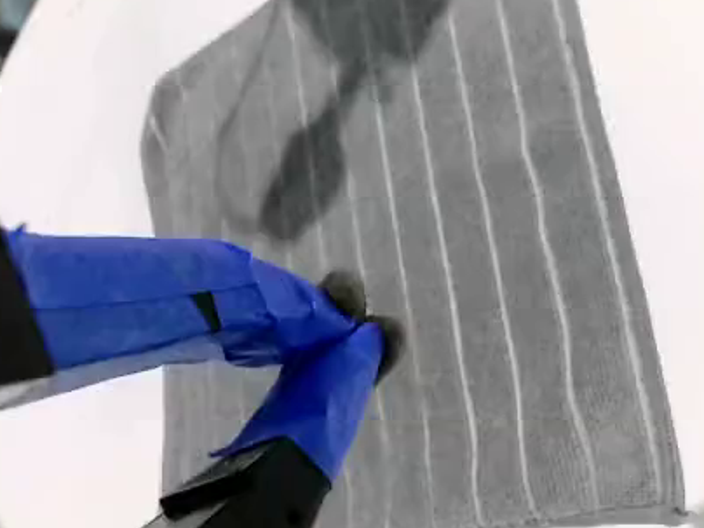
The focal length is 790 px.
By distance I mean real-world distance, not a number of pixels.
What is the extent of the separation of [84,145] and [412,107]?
0.318m

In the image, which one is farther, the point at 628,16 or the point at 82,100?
the point at 82,100

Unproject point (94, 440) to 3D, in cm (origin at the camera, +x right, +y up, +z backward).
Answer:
(-15.7, -10.8, -50.6)

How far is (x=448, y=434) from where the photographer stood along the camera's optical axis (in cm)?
31.6

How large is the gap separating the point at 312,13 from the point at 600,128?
0.196m

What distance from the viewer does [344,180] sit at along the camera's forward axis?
15.20 inches

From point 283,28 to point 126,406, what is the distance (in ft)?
0.787

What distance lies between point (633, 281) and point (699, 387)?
43 millimetres

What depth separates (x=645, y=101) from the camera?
277 mm

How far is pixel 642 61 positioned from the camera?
0.281 metres

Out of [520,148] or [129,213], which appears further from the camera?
[129,213]

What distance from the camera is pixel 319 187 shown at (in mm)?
399

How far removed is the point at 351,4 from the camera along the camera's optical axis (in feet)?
1.317

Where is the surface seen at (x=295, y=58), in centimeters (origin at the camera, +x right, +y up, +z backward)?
(-3.1, 11.2, -43.2)

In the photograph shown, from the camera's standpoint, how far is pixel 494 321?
0.311 m

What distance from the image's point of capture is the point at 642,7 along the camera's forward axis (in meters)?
0.283

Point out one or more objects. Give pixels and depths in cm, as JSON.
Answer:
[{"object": "towel", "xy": [455, 272], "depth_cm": 32.8}]

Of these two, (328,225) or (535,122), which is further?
(328,225)
